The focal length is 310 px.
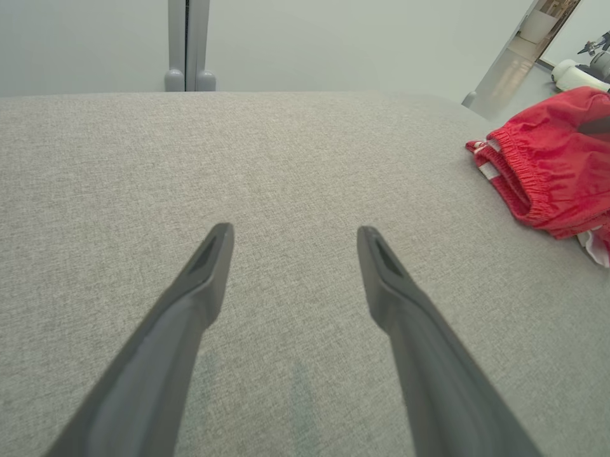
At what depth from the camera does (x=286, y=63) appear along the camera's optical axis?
2.393 feet

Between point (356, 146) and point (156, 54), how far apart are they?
497 mm

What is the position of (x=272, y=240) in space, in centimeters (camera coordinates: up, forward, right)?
(-0.8, 21.2, -2.3)

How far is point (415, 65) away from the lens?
922mm

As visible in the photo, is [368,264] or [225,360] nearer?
[368,264]

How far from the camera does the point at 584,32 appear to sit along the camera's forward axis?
9.636 feet

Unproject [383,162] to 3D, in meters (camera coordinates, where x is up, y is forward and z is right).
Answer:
(0.069, 0.324, 0.081)

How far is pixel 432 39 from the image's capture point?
2.874ft

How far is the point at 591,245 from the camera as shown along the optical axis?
0.334 meters

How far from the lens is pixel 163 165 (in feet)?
0.753

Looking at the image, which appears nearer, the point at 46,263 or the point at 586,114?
the point at 46,263

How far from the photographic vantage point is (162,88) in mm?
630

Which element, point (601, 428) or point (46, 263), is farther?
point (601, 428)

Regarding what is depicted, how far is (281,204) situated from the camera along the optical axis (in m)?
0.237

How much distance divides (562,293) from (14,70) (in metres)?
0.819

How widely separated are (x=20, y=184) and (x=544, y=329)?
39.0 cm

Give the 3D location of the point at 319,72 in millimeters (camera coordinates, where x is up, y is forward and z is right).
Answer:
(406, 790, 37)

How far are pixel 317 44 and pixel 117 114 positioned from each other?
60.9 cm

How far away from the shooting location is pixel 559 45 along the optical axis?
318.3cm

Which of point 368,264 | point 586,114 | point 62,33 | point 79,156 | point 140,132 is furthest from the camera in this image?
point 62,33

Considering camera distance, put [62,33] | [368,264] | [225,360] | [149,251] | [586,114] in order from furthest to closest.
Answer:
[62,33] → [586,114] → [149,251] → [225,360] → [368,264]

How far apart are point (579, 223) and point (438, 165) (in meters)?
0.144

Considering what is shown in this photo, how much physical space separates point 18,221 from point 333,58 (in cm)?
78.9
